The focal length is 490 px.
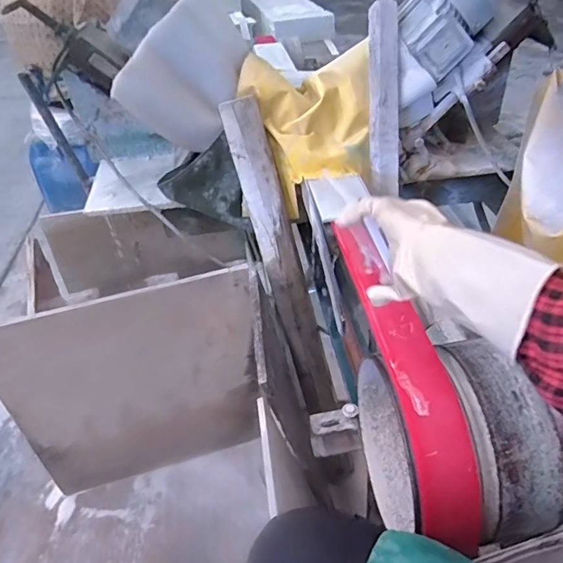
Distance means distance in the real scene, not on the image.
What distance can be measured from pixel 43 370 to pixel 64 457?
0.29 meters

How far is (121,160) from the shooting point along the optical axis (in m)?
1.23

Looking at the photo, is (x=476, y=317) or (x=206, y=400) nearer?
(x=476, y=317)

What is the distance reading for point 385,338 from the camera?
0.62 metres

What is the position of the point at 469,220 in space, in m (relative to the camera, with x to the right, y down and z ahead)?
(0.739, -0.240, 1.877)

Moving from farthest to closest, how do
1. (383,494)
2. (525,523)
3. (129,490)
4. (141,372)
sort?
(129,490) → (141,372) → (383,494) → (525,523)

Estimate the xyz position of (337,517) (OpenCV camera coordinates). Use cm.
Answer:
(5.3, 22.2, 45.7)

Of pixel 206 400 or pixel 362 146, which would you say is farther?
pixel 206 400

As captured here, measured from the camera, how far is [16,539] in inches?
48.07

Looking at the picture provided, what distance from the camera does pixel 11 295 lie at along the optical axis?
1873mm

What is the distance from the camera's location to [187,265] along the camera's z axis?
180.5 cm

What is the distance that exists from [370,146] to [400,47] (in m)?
0.20

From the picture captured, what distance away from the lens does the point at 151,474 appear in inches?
52.73

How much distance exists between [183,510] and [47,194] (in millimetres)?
1432

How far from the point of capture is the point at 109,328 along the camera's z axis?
1.03m

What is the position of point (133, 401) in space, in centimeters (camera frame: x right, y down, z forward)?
(-35.4, 28.7, 118.3)

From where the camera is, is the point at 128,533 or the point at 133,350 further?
the point at 128,533

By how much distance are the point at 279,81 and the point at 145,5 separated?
0.898 ft

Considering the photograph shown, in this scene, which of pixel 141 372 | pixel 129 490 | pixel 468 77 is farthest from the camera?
pixel 129 490

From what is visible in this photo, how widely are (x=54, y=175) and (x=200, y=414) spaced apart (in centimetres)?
128.3

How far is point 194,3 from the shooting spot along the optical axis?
2.907ft

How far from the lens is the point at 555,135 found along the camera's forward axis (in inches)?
39.13

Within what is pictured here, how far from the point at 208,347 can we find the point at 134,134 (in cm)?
54.9
